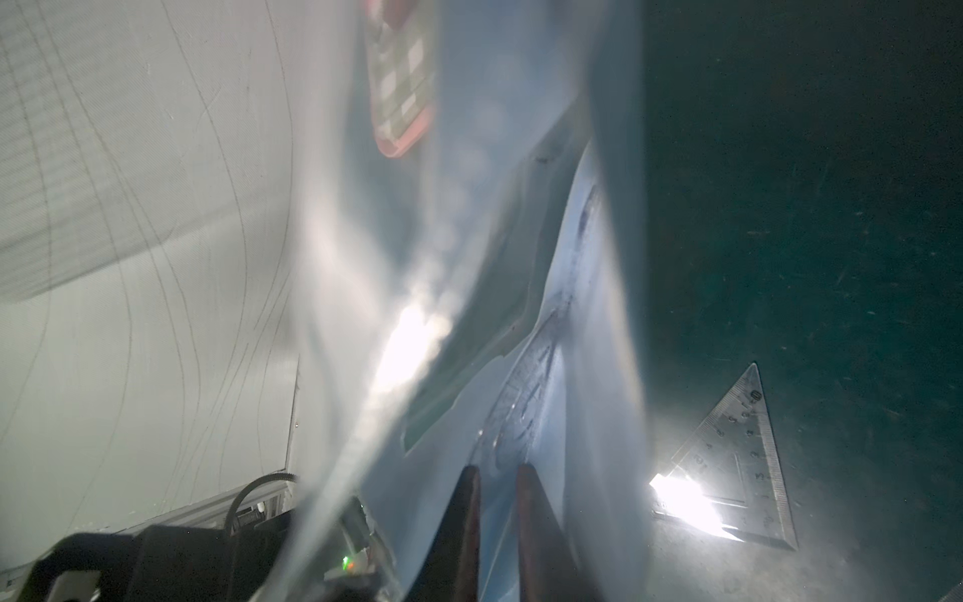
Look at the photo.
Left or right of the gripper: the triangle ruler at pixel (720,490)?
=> right
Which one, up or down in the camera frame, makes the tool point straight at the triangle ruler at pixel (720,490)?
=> down
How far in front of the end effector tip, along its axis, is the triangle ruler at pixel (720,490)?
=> 59 mm
